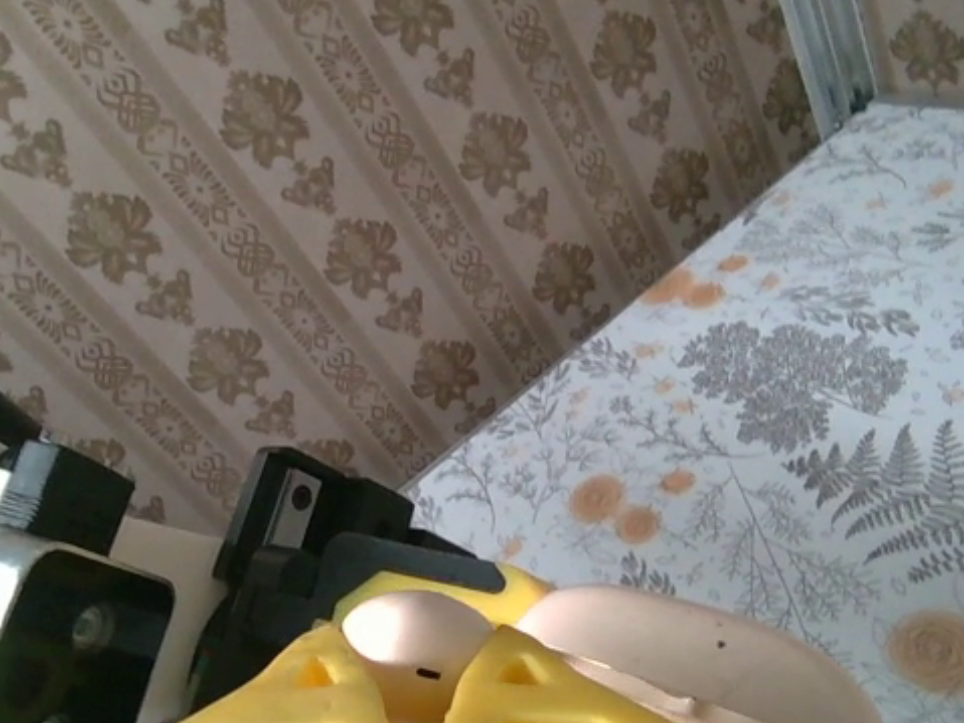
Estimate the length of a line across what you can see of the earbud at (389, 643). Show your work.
Real span ~ 1.4 cm
Opposite edges: (345, 620), (457, 680)
Span in the image = sqrt((457 - 345)**2 + (680 - 620)**2) = 127 px
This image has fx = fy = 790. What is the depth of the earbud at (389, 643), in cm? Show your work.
Distance from the camera = focal length * real span / span in the image = 790 * 1.4 / 127 = 8.7 cm
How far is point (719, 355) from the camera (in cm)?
57.0
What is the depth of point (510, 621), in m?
0.14
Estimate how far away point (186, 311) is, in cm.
61.6
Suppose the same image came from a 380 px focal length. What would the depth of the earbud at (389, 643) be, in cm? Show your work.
Distance from the camera = focal length * real span / span in the image = 380 * 1.4 / 127 = 4.2 cm
